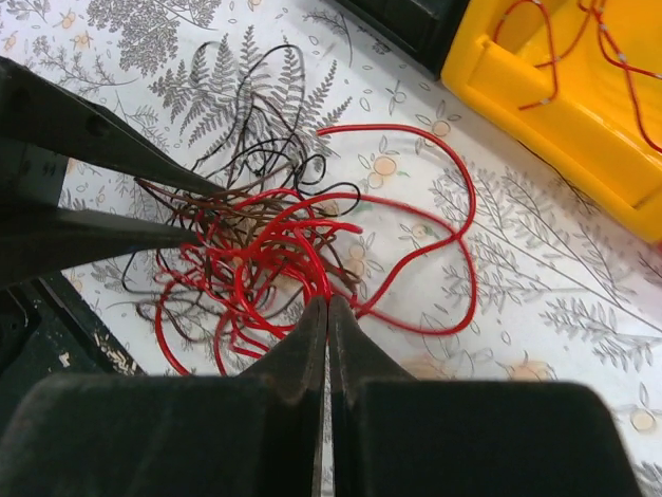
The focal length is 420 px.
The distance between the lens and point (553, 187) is 20.6 centimetres.
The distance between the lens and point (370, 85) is 24.7 centimetres.
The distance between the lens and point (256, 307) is 24.7 centimetres.
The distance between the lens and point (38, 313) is 31.4 centimetres.
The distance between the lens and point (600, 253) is 19.5 centimetres.
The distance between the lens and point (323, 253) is 24.0 centimetres.
